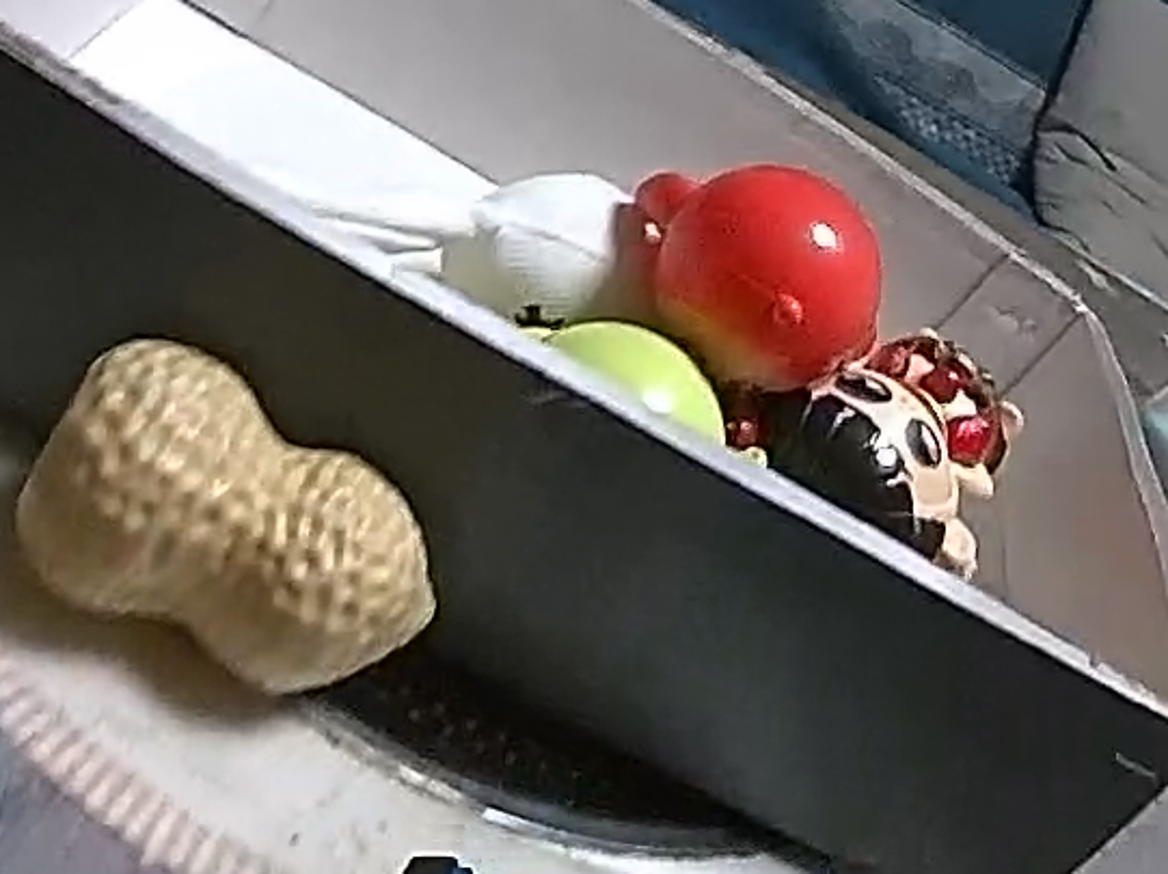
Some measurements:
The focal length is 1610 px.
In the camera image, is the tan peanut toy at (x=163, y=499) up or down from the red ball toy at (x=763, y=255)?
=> down
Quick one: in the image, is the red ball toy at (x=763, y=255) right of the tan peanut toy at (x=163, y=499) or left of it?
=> right
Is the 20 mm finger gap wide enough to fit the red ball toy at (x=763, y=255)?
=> no
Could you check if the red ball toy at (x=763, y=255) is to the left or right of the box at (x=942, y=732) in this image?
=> left
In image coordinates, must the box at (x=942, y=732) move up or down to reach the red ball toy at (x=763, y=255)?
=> up
